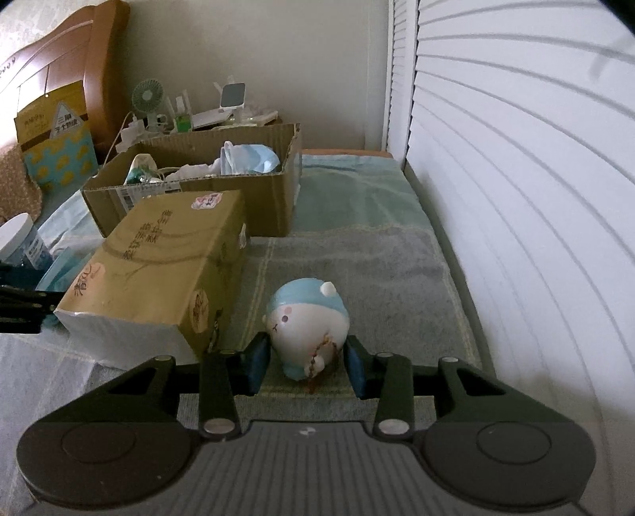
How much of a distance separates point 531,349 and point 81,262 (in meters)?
0.355

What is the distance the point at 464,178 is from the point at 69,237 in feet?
1.527

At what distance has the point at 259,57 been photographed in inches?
29.13

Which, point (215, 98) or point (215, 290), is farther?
point (215, 98)

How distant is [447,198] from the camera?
0.905 ft

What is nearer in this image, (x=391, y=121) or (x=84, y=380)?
(x=84, y=380)

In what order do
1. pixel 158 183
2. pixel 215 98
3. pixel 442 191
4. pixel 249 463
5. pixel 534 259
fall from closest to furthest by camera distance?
pixel 249 463 < pixel 534 259 < pixel 158 183 < pixel 442 191 < pixel 215 98

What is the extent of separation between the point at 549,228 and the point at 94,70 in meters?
1.110

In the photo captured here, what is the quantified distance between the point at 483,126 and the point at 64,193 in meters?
0.958

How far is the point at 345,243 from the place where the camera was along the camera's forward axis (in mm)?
249

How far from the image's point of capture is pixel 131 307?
13.0 cm

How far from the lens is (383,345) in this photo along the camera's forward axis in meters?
0.177

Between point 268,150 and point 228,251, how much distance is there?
0.116m

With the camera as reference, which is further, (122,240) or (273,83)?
(273,83)

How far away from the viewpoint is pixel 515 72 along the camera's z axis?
0.122m

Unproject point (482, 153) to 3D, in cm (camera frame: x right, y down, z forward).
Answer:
(13.9, -9.5, 19.2)

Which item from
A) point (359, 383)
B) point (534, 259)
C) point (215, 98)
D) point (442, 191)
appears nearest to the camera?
point (359, 383)

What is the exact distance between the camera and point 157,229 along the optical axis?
0.178m

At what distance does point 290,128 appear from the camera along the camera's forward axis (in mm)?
314

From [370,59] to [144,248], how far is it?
0.880 m

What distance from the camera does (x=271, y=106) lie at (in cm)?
85.2

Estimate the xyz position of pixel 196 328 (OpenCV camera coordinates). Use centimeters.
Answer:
(-5.7, 2.8, 14.1)

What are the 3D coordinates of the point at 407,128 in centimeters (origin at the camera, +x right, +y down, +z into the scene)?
(15.7, -23.0, 41.2)
